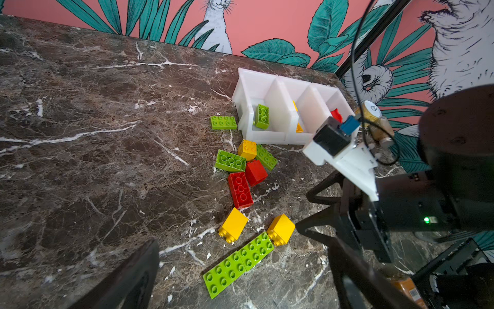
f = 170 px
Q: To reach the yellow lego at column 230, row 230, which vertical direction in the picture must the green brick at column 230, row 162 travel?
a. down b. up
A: a
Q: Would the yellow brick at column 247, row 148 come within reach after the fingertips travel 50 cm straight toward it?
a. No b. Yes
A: b
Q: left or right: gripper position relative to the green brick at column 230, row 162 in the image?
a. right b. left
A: a
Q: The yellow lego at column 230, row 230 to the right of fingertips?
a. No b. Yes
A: a
